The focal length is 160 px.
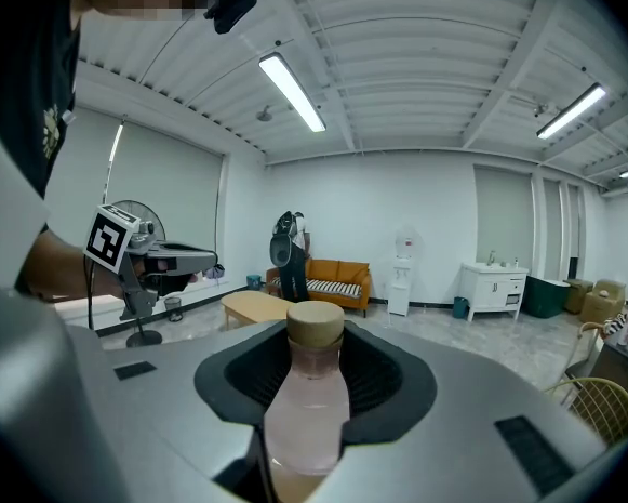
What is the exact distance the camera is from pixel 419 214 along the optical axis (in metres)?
2.36

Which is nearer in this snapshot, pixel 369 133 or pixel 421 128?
pixel 421 128

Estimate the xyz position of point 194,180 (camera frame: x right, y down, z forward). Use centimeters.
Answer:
(-193.5, -112.0, 214.7)

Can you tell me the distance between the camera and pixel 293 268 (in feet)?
7.53

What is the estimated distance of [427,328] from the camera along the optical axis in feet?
5.94

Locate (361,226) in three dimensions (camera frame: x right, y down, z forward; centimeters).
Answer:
(82.6, -42.9, 274.8)

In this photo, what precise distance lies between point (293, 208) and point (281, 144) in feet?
4.30

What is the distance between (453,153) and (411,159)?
0.80 m

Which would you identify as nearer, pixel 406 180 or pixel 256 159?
pixel 406 180

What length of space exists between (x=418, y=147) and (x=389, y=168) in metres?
0.60

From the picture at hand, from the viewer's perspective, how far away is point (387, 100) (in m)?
1.46

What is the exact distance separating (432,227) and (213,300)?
12.597ft

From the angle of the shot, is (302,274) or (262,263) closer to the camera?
(302,274)

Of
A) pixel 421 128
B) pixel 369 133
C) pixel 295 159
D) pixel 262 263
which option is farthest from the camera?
pixel 262 263

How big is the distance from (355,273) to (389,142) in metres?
2.29

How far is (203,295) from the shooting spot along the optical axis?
231.7cm

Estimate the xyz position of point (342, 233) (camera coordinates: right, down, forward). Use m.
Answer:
(0.504, -0.328, 2.883)

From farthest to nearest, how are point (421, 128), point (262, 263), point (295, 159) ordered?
point (262, 263) > point (295, 159) > point (421, 128)

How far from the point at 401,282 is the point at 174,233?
11.330ft

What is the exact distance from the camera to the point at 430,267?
7.704 feet

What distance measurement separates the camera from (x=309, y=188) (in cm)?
306.1

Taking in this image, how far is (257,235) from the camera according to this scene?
133.69 inches

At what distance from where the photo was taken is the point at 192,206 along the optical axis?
2.23 meters
